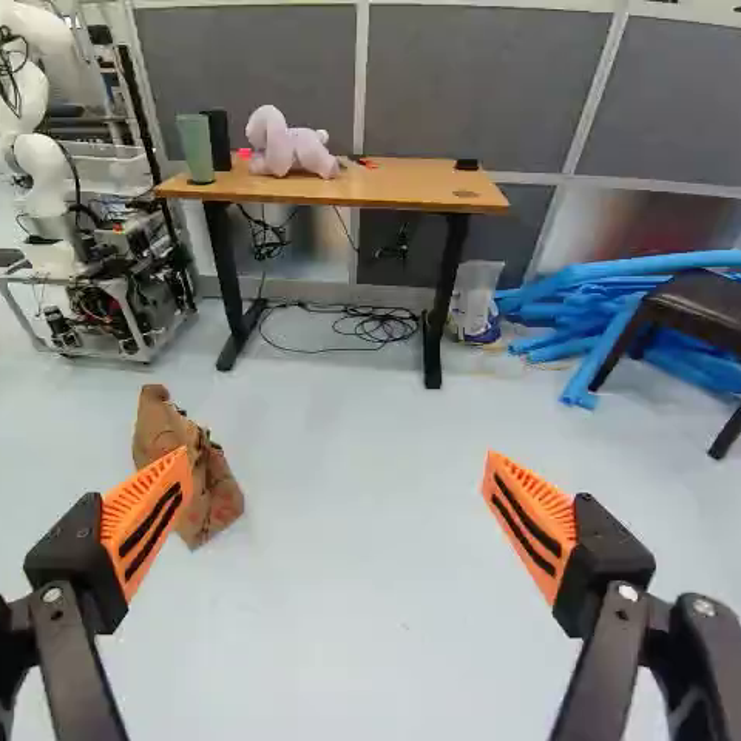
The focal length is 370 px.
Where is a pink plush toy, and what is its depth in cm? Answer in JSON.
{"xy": [287, 147], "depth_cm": 113.1}
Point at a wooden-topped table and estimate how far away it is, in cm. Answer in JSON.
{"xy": [409, 187], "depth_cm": 116.0}
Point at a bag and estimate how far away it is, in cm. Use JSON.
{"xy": [213, 491], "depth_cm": 91.7}
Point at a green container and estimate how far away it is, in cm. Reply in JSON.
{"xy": [195, 150], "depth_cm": 107.1}
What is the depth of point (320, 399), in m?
1.436
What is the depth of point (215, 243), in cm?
136.9
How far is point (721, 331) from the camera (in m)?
1.075
